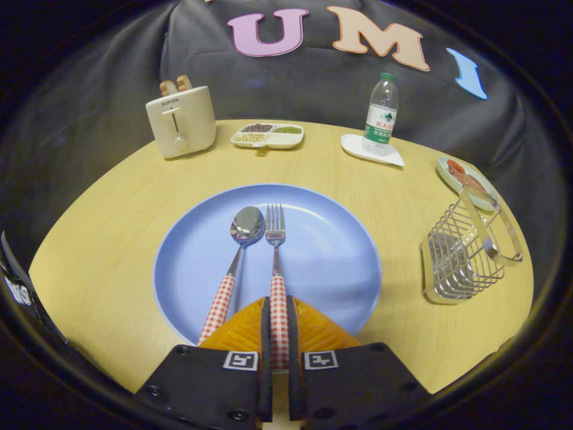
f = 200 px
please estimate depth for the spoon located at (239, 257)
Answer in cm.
Roughly 18.6 centimeters.
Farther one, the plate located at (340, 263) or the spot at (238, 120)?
It's the spot at (238, 120).
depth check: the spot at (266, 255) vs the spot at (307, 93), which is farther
The spot at (307, 93) is farther.
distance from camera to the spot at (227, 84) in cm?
Approximately 55.1 centimeters.
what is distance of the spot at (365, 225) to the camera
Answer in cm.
Around 23.8 centimeters.
